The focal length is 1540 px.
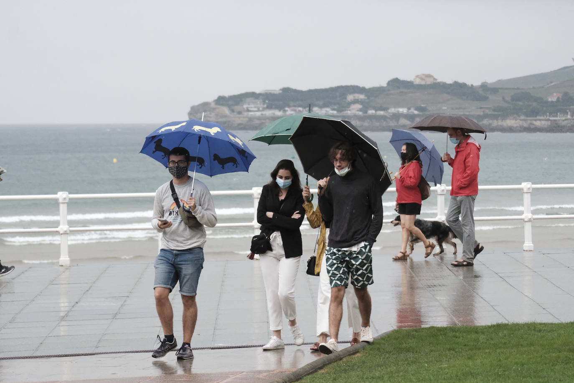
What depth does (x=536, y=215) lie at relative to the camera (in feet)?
84.4

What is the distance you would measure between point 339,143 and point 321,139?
27.1 inches

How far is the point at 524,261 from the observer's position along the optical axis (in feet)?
72.4

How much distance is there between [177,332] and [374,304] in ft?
9.62

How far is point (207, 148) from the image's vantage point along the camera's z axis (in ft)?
44.8

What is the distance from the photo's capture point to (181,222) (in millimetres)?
13078

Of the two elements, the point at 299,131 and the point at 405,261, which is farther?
the point at 405,261

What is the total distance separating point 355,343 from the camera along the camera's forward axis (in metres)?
13.4

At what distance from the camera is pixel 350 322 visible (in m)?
13.6

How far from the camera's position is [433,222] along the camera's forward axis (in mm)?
22781

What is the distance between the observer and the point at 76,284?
66.7 feet

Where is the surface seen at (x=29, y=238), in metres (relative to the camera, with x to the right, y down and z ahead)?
(-8.97, 1.62, 53.69)

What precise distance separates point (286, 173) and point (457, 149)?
7568mm

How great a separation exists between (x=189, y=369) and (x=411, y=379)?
249 cm

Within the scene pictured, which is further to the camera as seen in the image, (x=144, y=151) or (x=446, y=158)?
(x=446, y=158)

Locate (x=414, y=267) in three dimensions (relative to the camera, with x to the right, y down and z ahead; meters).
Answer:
(1.79, 1.06, 21.64)

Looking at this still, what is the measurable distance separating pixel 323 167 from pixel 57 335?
338 centimetres

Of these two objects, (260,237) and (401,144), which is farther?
(401,144)

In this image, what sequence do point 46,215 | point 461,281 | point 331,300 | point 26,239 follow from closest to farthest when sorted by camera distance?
point 331,300, point 461,281, point 26,239, point 46,215

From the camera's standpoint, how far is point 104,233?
182 feet

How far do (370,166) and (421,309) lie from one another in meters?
3.69

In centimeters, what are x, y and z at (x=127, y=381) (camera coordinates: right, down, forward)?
(-119, 142, 1155)

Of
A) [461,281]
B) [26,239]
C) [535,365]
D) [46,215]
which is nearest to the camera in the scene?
[535,365]
